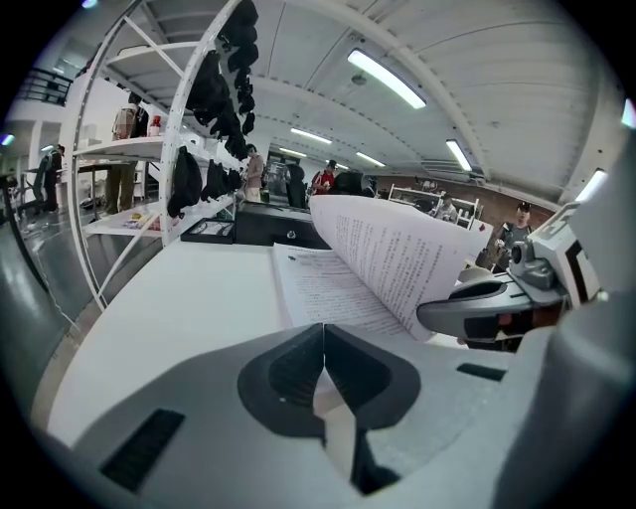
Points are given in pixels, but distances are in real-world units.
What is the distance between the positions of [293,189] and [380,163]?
4420 millimetres

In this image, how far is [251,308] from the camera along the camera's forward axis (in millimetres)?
156

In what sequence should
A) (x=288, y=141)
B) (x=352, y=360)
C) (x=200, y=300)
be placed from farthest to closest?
1. (x=288, y=141)
2. (x=200, y=300)
3. (x=352, y=360)

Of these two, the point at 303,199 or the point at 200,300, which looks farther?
the point at 303,199

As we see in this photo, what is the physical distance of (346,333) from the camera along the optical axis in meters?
0.090

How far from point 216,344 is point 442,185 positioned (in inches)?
204.23

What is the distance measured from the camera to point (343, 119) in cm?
274.1

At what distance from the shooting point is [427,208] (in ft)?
4.573

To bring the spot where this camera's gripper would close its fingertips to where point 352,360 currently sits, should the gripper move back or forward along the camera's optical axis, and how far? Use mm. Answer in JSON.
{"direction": "back", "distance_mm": 39}

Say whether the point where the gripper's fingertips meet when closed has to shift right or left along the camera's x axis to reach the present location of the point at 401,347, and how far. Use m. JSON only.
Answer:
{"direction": "right", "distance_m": 0.031}

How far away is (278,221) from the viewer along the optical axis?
30.7 centimetres

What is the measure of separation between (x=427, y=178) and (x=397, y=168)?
3.311ft

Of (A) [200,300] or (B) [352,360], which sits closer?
(B) [352,360]

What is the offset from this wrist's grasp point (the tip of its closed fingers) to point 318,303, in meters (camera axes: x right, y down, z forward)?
(-0.010, 0.012, 0.067)

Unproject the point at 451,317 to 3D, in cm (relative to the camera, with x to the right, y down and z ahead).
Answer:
(10.8, 5.6, 9.4)

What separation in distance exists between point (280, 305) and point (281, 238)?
18.1 centimetres

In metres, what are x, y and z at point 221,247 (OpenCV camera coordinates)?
(-0.194, -0.007, 0.263)

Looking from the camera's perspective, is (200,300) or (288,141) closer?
(200,300)

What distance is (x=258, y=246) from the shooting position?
0.308 m

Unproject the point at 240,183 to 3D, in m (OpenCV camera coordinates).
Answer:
(-0.967, -0.820, 1.623)

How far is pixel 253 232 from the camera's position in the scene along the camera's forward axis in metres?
0.295

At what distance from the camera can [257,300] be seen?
17.1cm

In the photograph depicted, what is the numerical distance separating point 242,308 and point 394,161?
17.791ft

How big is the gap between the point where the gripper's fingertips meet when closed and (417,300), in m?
0.095

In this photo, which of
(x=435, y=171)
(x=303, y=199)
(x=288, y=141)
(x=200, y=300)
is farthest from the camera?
(x=288, y=141)

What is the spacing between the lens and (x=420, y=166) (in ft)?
11.744

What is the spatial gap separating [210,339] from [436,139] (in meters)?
4.122
